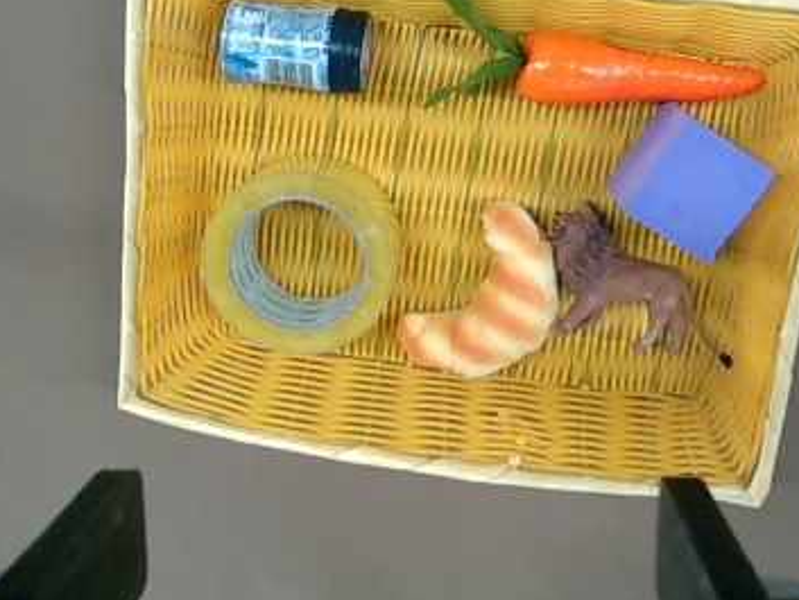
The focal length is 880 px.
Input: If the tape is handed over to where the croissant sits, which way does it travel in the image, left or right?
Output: right
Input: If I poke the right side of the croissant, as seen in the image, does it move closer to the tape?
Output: yes
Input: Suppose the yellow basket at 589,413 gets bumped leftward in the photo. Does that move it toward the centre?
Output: yes
